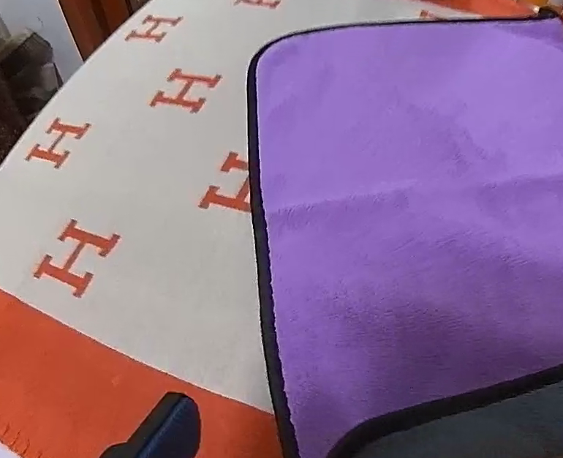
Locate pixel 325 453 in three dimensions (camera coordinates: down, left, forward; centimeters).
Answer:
(9.8, -1.6, 18.0)

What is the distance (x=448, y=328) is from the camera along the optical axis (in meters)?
0.204

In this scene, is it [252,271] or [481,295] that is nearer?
[481,295]

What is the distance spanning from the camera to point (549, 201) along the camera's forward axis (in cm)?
23.8

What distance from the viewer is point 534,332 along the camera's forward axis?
0.196m

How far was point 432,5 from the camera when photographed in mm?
375

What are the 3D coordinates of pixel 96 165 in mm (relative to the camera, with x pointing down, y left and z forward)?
(-46, 134, 303)

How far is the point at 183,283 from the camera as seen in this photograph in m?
0.243

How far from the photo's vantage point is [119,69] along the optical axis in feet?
1.202

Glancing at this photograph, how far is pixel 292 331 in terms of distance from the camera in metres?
0.215

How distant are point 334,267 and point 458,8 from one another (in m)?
0.305

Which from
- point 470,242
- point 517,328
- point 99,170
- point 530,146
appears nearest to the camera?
point 517,328

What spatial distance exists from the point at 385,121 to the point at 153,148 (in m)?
0.159

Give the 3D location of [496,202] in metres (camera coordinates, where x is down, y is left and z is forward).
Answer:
(-0.017, -0.124, 0.241)

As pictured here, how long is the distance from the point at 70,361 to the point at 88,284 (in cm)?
4.7

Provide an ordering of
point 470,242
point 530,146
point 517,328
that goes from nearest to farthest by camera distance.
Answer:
point 517,328 < point 470,242 < point 530,146

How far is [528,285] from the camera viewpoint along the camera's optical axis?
0.211 meters

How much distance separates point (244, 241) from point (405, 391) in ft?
0.392

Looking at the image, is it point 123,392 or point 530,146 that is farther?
point 530,146

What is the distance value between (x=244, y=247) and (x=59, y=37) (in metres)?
1.313

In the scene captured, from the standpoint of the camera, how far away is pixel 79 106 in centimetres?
34.6

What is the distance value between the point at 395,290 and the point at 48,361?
0.199 m

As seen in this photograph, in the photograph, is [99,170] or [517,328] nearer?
[517,328]
